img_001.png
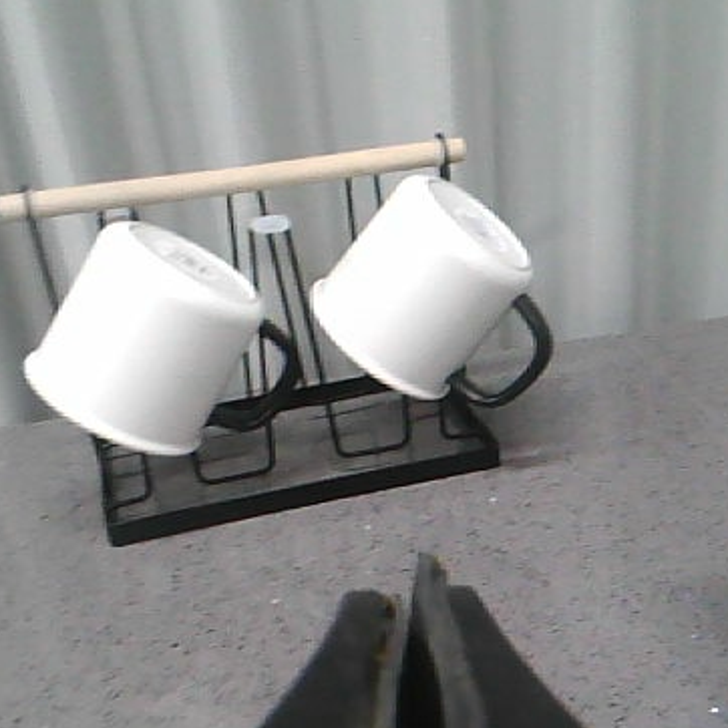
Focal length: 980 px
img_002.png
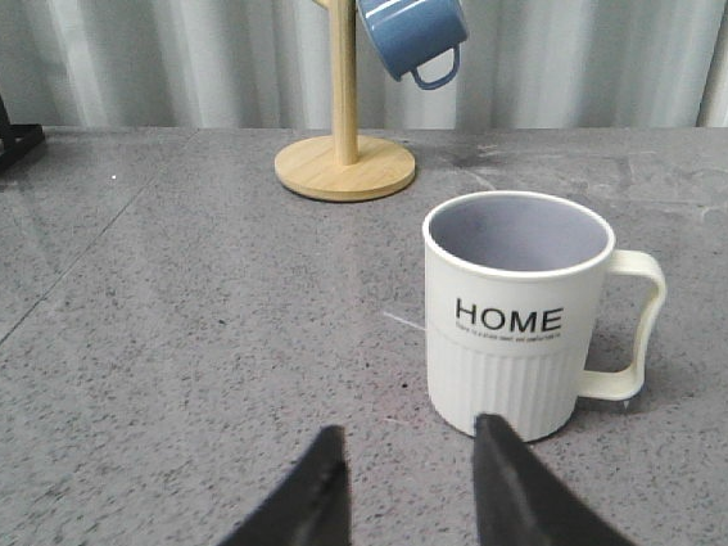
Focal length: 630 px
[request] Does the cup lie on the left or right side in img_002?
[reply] right
